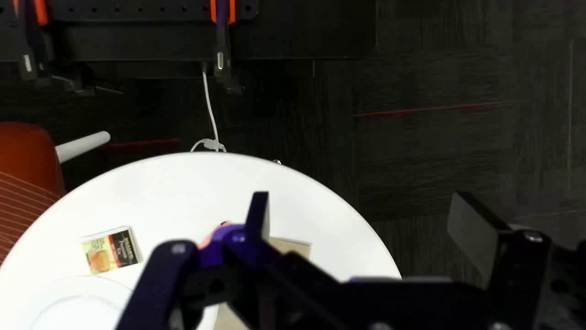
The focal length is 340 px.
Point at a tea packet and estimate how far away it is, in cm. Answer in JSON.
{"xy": [111, 250], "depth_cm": 43.6}
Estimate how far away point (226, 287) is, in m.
0.116
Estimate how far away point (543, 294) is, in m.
0.083
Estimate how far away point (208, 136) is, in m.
1.137
